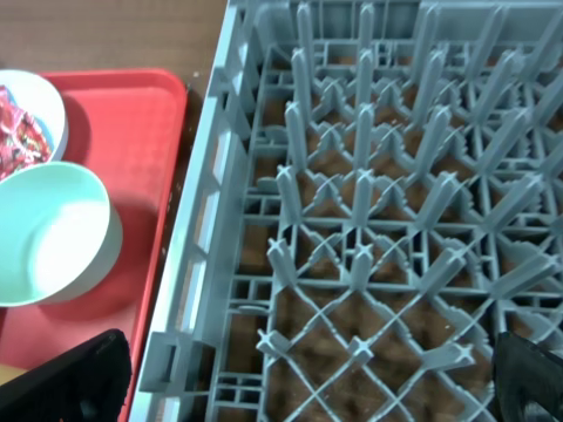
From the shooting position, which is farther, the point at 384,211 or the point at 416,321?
the point at 384,211

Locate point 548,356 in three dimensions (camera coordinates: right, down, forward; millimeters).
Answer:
(54, 29, 72)

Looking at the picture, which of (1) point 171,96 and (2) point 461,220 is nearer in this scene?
(2) point 461,220

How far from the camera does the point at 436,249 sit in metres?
0.296

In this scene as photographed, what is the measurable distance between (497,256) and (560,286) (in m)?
0.046

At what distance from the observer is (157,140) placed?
1.283 ft

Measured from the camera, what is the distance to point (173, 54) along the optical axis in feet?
1.457

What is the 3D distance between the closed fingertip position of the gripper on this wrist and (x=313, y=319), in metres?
0.196

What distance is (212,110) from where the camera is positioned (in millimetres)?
269

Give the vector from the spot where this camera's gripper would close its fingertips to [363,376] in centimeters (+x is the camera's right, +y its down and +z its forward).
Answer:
(5.1, 8.4, 17.2)

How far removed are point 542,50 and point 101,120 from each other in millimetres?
432

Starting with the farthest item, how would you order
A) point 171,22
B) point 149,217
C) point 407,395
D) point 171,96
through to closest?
1. point 171,22
2. point 171,96
3. point 149,217
4. point 407,395

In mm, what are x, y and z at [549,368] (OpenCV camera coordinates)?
(52, 31, 69)

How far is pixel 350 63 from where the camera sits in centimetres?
39.3

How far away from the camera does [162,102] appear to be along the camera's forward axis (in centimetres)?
41.1

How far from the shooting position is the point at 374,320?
28.2cm

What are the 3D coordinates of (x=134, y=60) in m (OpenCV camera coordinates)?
(-0.168, -0.173, 0.448)

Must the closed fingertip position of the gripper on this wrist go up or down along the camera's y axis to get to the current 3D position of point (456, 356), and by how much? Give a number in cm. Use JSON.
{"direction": "down", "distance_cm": 4.6}

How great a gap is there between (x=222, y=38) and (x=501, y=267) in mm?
284

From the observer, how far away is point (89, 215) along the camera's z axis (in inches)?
13.98

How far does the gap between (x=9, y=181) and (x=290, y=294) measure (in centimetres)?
25.0

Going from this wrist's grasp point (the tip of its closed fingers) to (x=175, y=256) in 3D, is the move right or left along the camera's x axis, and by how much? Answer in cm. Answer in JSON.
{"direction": "left", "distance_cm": 6.9}

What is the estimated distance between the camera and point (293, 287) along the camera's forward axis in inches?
11.54

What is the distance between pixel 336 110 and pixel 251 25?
0.111m

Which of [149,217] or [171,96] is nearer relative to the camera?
[149,217]

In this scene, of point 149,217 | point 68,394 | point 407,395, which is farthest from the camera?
point 149,217

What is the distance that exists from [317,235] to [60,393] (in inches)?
9.58
